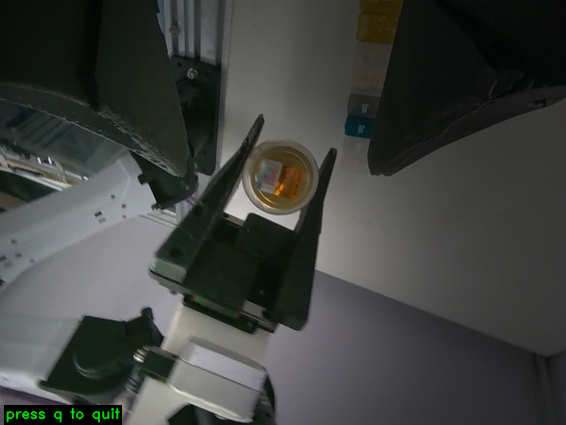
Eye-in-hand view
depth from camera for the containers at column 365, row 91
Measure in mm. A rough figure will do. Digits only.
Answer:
400
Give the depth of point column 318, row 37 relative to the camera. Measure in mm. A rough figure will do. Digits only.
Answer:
393
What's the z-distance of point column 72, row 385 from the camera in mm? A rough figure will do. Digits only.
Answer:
251
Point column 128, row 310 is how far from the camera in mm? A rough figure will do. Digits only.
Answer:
650
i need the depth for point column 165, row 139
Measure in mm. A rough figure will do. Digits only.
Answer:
115
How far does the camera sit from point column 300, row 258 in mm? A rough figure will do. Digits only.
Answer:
231
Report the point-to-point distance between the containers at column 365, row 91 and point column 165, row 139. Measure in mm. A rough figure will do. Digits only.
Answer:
332
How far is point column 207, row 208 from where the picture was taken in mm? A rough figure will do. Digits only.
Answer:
229
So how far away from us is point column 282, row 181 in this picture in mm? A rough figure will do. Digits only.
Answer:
201
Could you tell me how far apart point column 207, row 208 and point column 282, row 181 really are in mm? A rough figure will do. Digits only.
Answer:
58
